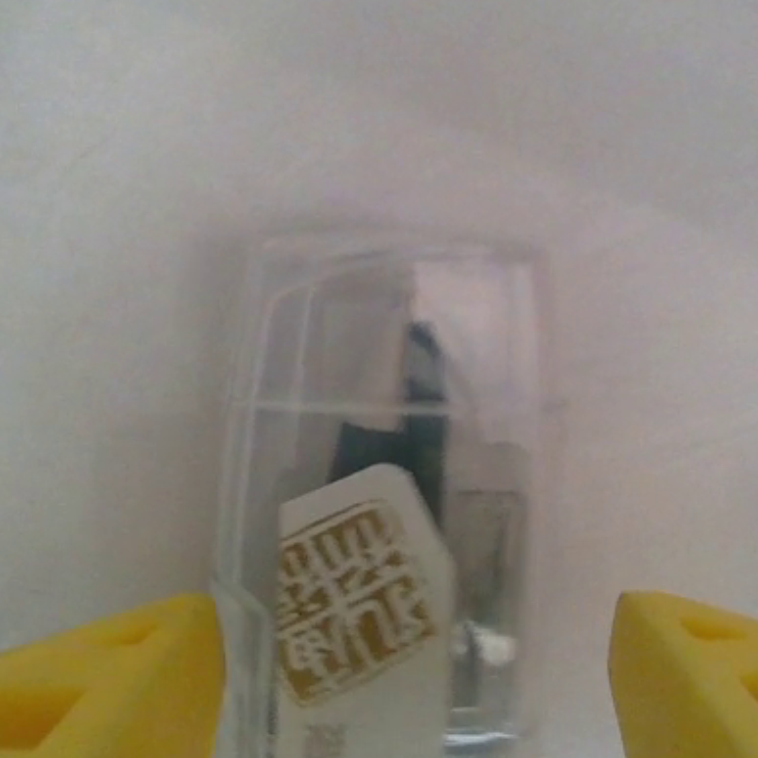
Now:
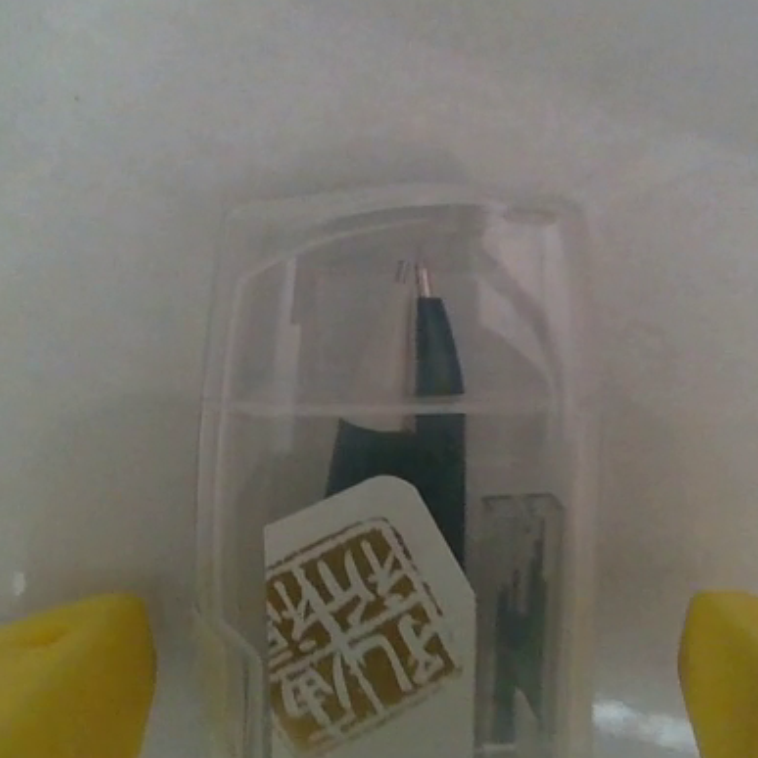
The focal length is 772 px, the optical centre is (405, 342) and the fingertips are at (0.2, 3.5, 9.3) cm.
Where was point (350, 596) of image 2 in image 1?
[350, 566]
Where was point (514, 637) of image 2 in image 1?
[480, 613]
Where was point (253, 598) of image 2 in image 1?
[268, 566]
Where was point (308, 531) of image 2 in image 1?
[318, 509]
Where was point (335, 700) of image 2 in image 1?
[333, 656]
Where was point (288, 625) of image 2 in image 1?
[298, 589]
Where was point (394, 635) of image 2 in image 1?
[385, 600]
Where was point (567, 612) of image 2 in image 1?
[524, 596]
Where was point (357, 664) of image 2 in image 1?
[353, 625]
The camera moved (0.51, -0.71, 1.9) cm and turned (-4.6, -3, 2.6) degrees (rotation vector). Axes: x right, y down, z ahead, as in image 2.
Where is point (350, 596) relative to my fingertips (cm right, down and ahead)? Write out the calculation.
Same point in image 1: (350, 566)
Lens distortion: small
With the camera's turn undone = (350, 566) rotated by (4.6, 3, -2.6) degrees = (400, 501)
Disparity in y = 501 − 596 = -95 px
Pixels from centre = 501 − 342 = 159 px
Depth = (focal length × move down − pixels from centre × move ahead) / disparity = (772 × (-0.71) − 159 × 1.9) / (-95) = (-548.12 − 302.1) / (-95) = -850.22 / (-95) = 8.9 cm
Right of the camera = (x − centre x) × depth / focal length = (350 − 405) × 8.9 / 772 = -0.6 cm
Down from the camera = (y − centre y) × depth / focal length = (596 − 342) × 8.9 / 772 = 2.9 cm
From the fingertips = (right, down, depth) − fingertips = (-0.6, 2.9, 8.9) − (0.2, 3.5, 9.3) = (-0.8, -0.6, -0.4) cm
Between the fingers? yes
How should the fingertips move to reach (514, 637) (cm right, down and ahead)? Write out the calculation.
Same point in image 1: (480, 613)
Lens distortion: small
With the camera's turn undone = (480, 613) rotated by (4.6, 3, -2.6) degrees = (529, 542)
Disparity in y = 542 − 637 = -95 px
Pixels from centre = 542 − 342 = 200 px
Depth = (focal length × move down − pixels from centre × move ahead) / disparity = (772 × (-0.71) − 200 × 1.9) / (-95) = (-548.12 − 380) / (-95) = -928.12 / (-95) = 9.8 cm
Right of the camera = (x − centre x) × depth / focal length = (514 − 405) × 9.8 / 772 = 1.4 cm
Down from the camera = (y − centre y) × depth / focal length = (637 − 342) × 9.8 / 772 = 3.7 cm
From the fingertips = (right, down, depth) − fingertips = (1.4, 3.7, 9.8) − (0.2, 3.5, 9.3) = (1.2, 0.2, 0.5) cm
Between the fingers? yes
